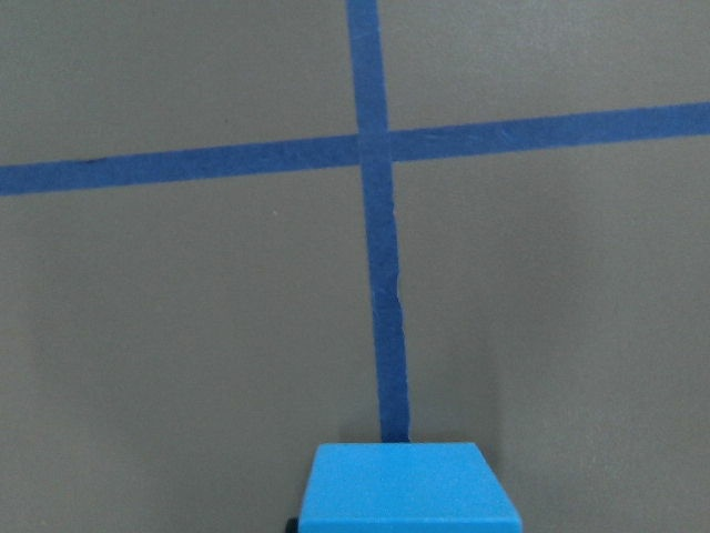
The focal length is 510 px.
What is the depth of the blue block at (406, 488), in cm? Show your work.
Physical size ~ 5.0 cm
Opposite edges: (307, 488), (501, 488)
Size in the image = 501 - 307 = 194 px
Depth = focal length * physical size / size in the image = 510 * 5.0 / 194 = 13.1 cm
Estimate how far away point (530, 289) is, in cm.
16.6
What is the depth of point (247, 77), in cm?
16.9
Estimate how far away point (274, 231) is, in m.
0.170
